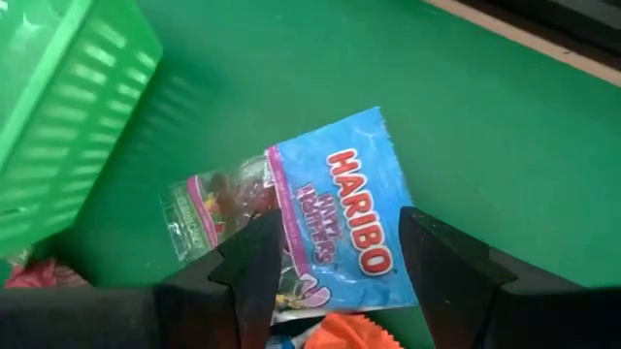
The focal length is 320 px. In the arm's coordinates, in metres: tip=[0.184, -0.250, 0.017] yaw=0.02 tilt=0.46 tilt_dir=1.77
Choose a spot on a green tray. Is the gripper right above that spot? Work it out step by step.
Green tray: pixel (81, 48)
Spot straight below the gripper: (339, 227)
Offset right in the image ≈ -0.071 m
Offset up in the image ≈ 0.050 m
Image right, in the arm's axes = (cos(yaw), sin(yaw)) = (cos(0.02), sin(0.02)) = (1.000, 0.020)
Image up, in the arm's axes = (-sin(yaw), cos(yaw)) = (-0.020, 1.000)
Move = offset right × image right + offset up × image up = -0.071 × (1.000, 0.020) + 0.050 × (-0.020, 1.000) = (-0.072, 0.049) m
New position = tip + move = (0.184, -0.250) + (-0.072, 0.049) = (0.112, -0.201) m
Distance to move = √((-0.072)² + 0.049²) = 0.087 m
Lined up (within 0.02 m)? 0.087 ≥ 0.02, so no
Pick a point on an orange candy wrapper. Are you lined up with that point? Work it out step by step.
Orange candy wrapper: pixel (345, 331)
Spot straight below the gripper: (339, 227)
Offset right in the image ≈ 0.002 m
Offset up in the image ≈ -0.038 m
Image right, in the arm's axes = (cos(yaw), sin(yaw)) = (cos(0.02), sin(0.02)) = (1.000, 0.020)
Image up, in the arm's axes = (-sin(yaw), cos(yaw)) = (-0.020, 1.000)
Move = offset right × image right + offset up × image up = 0.002 × (1.000, 0.020) + (-0.038) × (-0.020, 1.000) = (0.003, -0.038) m
New position = tip + move = (0.184, -0.250) + (0.003, -0.038) = (0.187, -0.288) m
Distance to move = √(0.003² + (-0.038)²) = 0.038 m
Lined up (within 0.02 m)? 0.038 ≥ 0.02, so no
